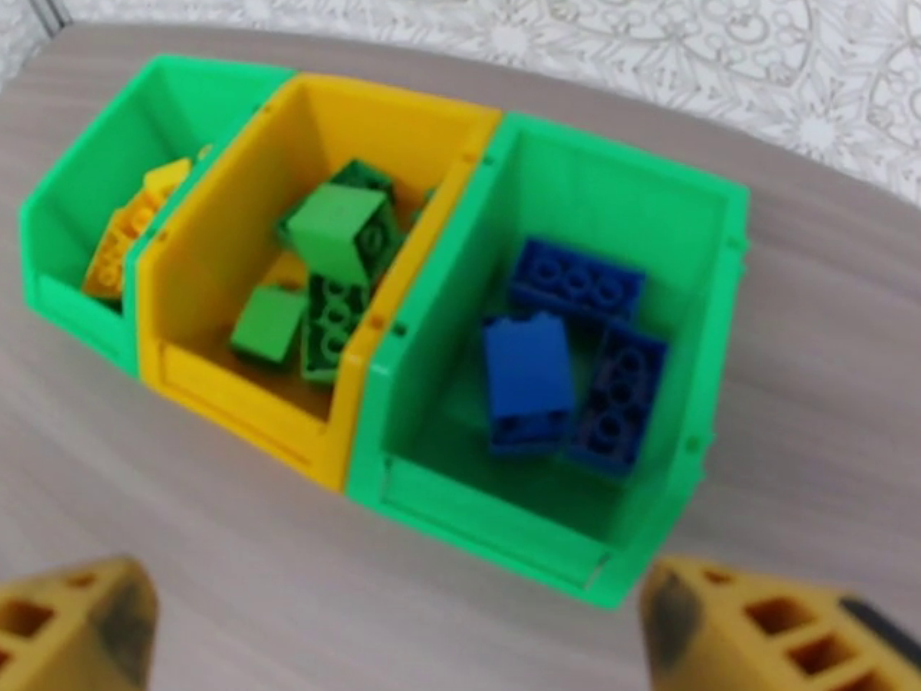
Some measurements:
1. How should the gripper move sideways to get away from the containers near 480,513: to the left or to the right?
left
2. Which direction, right or left, would a robot push the containers near 480,513 to get it to the joined green-yellow-green plastic bins near 244,395?
left
3. For the joined green-yellow-green plastic bins near 244,395 to reach the containers near 480,513, which vertical direction in the image does it need to move?
down
